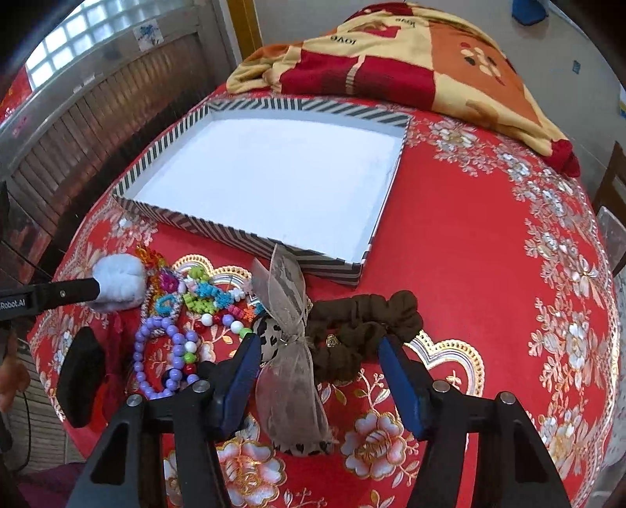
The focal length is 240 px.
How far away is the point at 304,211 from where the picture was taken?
0.21 m

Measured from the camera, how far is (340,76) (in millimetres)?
297

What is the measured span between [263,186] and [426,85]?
32.1 centimetres

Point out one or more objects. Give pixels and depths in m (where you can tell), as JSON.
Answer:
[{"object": "red floral cloth", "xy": [488, 273], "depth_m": 0.171}, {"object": "purple bead string", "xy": [164, 351]}, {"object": "brown scrunchie", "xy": [363, 324], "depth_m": 0.139}]

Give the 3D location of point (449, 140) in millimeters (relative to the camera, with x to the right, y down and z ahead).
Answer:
(190, -194, 263)

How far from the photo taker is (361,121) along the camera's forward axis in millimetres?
262

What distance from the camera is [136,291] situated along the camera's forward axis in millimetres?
169

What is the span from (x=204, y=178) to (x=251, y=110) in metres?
0.15

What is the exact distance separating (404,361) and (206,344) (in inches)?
5.64

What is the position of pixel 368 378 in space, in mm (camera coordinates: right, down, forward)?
(35, 67, 147)

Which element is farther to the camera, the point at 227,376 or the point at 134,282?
the point at 134,282

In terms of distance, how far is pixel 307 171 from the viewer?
238 mm

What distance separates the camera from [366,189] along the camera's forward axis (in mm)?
219

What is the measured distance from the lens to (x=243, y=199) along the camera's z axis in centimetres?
22.7

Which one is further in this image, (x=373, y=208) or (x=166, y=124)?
(x=166, y=124)

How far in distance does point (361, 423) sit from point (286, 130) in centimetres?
33.7

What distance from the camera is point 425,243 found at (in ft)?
0.62

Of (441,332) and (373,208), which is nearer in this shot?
(441,332)
